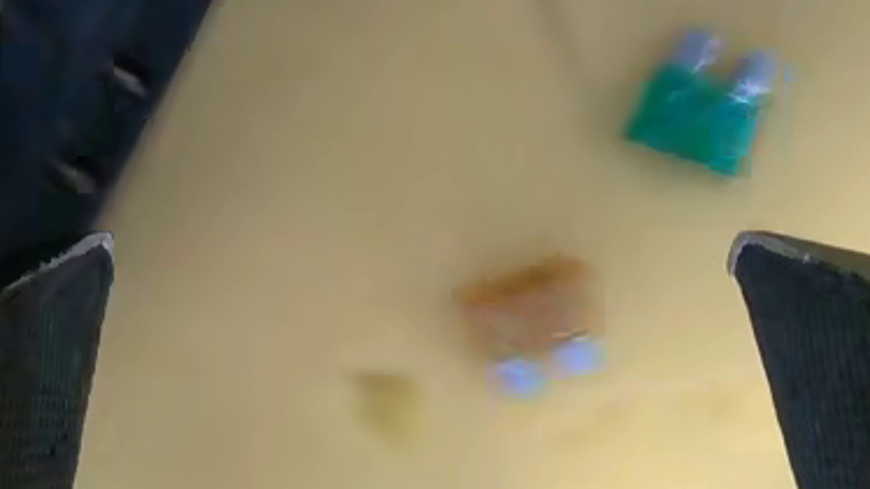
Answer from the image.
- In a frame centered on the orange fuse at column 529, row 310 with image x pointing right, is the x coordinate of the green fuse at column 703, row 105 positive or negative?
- positive
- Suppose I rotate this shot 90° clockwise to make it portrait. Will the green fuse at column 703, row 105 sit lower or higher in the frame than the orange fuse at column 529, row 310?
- lower
